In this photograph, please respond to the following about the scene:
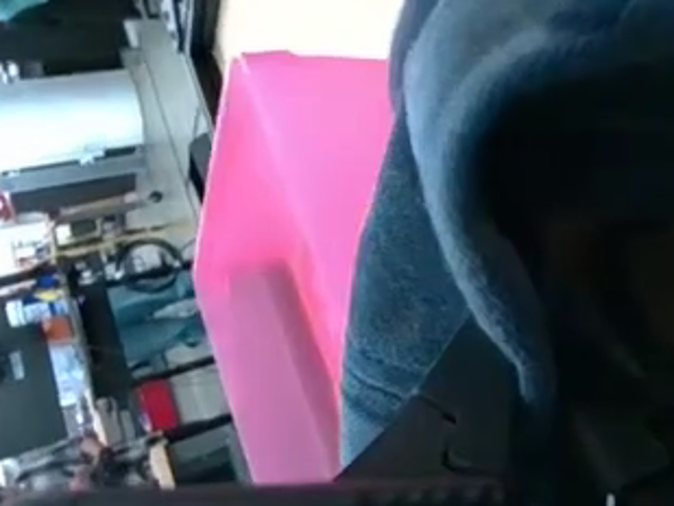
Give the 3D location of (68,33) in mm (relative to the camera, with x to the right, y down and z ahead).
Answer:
(-1596, -1336, 4552)

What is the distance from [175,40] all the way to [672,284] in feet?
1.58

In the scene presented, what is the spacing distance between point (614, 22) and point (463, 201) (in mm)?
31

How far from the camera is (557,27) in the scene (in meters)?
0.09

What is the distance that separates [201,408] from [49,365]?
700 mm

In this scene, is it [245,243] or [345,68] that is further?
[245,243]

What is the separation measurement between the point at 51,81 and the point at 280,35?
16.042ft

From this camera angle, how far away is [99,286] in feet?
10.67

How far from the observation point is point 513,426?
0.07 meters

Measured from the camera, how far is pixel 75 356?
3111mm

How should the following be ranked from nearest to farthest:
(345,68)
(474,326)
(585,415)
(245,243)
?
(585,415) < (474,326) < (345,68) < (245,243)

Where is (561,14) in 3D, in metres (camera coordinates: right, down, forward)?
(0.029, -0.031, 0.086)

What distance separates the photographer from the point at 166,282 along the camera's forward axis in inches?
137.47

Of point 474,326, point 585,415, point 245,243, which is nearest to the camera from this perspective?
point 585,415

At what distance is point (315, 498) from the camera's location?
37 mm

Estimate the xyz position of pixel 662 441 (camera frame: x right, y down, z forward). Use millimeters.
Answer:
(30, 18, 63)

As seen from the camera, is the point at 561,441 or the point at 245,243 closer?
the point at 561,441

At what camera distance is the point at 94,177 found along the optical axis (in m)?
4.99

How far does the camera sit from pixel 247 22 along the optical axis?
0.47 m

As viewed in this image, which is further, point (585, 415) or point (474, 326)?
point (474, 326)

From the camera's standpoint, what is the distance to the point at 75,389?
3.08 m

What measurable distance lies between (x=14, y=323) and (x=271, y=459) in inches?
115.95

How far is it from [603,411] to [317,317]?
0.36 m
